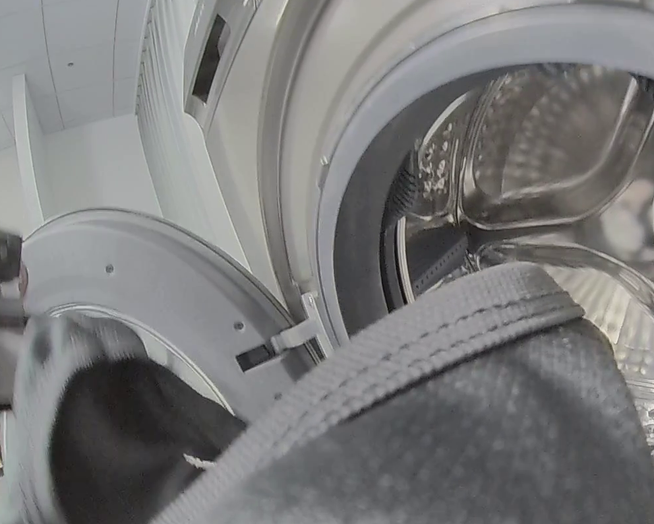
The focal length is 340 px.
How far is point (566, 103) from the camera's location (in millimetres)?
302

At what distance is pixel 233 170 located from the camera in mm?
331

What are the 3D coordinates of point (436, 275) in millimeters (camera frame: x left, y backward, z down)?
(-143, -434, 18)

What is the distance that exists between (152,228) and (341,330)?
0.627ft

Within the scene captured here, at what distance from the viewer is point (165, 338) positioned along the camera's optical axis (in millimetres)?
305

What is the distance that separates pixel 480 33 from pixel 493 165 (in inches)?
15.07

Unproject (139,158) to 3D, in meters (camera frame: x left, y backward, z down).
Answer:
(2.170, -3.786, -1.122)

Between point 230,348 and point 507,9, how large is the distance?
0.296 meters

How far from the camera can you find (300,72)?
202 mm

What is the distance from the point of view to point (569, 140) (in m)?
0.310

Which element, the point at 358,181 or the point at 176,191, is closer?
the point at 358,181

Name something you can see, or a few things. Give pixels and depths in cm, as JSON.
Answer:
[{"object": "steel drum", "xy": [628, 254], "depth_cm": 28.2}]

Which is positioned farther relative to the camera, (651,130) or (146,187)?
(146,187)

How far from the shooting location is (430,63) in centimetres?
11.5

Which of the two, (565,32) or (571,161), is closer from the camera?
(565,32)

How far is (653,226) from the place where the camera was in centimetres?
24.9

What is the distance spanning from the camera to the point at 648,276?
267mm

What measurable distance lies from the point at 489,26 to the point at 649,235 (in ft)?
1.101
